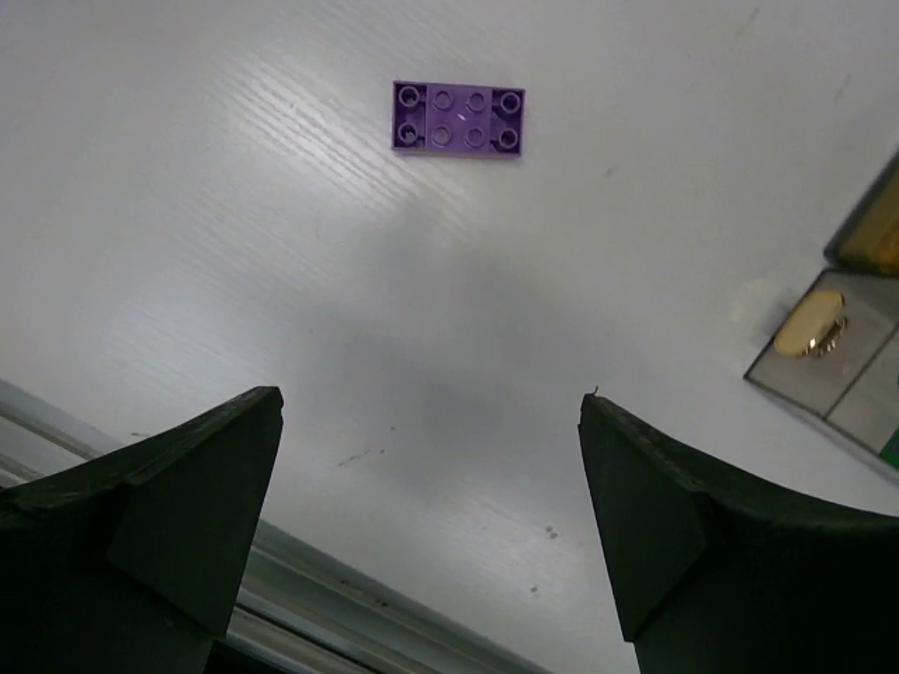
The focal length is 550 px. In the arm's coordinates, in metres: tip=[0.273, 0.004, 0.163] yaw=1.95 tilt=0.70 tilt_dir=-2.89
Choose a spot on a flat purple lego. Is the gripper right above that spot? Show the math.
Flat purple lego: at (458, 117)
Spot straight below the gripper: (409, 319)
Offset right in the image: about 0.023 m
Offset up in the image: about 0.101 m
Image right, in the arm's axes = (cos(yaw), sin(yaw)) = (cos(1.95), sin(1.95)) = (-0.370, 0.929)
Image up, in the arm's axes = (-sin(yaw), cos(yaw)) = (-0.929, -0.370)
Move = offset right * image right + offset up * image up = 0.023 * (-0.370, 0.929) + 0.101 * (-0.929, -0.370) = (-0.102, -0.016) m
Goal = tip + move = (0.273, 0.004) + (-0.102, -0.016) = (0.171, -0.012) m
Length of the move = sqrt((-0.102)^2 + (-0.016)^2) = 0.103 m
Lined up (within 0.02 m)? 0.103 >= 0.02, so no
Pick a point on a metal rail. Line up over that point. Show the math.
Metal rail: at (353, 618)
Spot straight below the gripper: (409, 319)
Offset right in the image: about -0.036 m
Offset up in the image: about -0.192 m
Image right, in the arm's axes = (cos(yaw), sin(yaw)) = (cos(1.95), sin(1.95)) = (-0.370, 0.929)
Image up, in the arm's axes = (-sin(yaw), cos(yaw)) = (-0.929, -0.370)
Move = offset right * image right + offset up * image up = -0.036 * (-0.370, 0.929) + (-0.192) * (-0.929, -0.370) = (0.192, 0.038) m
Goal = tip + move = (0.273, 0.004) + (0.192, 0.038) = (0.465, 0.042) m
Length of the move = sqrt(0.192^2 + 0.038^2) = 0.196 m
Lined up before moving (within 0.02 m)? 0.196 >= 0.02, so no
